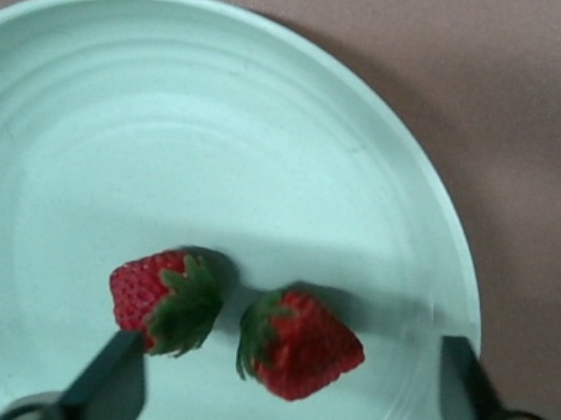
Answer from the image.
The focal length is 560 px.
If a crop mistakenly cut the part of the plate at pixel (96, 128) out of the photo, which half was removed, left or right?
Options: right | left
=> left
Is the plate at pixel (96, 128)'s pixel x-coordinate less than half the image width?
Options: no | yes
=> yes
